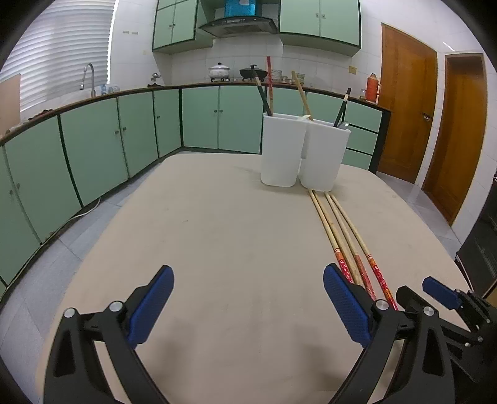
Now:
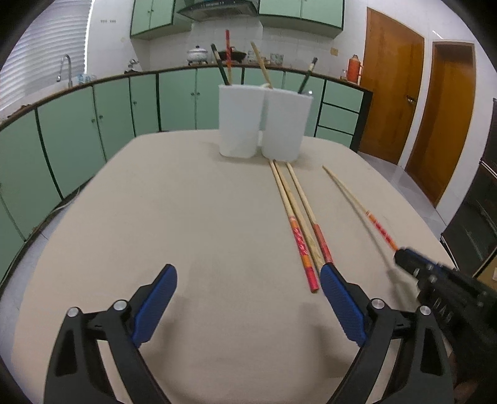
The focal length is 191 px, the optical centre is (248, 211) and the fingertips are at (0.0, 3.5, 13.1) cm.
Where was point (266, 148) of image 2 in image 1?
[304, 176]
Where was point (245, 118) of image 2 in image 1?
[288, 149]
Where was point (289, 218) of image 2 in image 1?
[334, 250]
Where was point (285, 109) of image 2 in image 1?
[326, 141]
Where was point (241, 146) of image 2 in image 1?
[283, 176]
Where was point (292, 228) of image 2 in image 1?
[337, 260]
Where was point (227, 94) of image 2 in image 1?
[272, 125]
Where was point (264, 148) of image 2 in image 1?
[303, 176]
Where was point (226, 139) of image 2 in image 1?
[268, 168]
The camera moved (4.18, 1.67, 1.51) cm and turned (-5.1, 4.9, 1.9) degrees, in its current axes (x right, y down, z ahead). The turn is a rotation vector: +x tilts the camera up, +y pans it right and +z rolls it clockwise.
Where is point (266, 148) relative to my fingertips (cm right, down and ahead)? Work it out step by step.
Match in image 1: (304, 176)
Lens distortion: too large to triangulate
Depth by eye ~ 32.3 cm
Right of the camera ~ 3.1 cm
Down from the camera ~ -11.1 cm
Offset = (right, down, depth) - fingertips = (3.1, -11.1, 32.3) - (0.0, 3.5, 13.1) = (3.1, -14.6, 19.2) cm
Between the fingers? no
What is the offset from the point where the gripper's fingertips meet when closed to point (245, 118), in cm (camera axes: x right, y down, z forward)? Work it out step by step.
Match in image 1: (288, 149)
Lens distortion: too large to triangulate
Depth by eye ~ 27.8 cm
Right of the camera ~ -0.4 cm
Down from the camera ~ -14.8 cm
Offset = (right, down, depth) - fingertips = (-0.4, -14.8, 27.8) - (0.0, 3.5, 13.1) = (-0.4, -18.3, 14.7) cm
Between the fingers? no
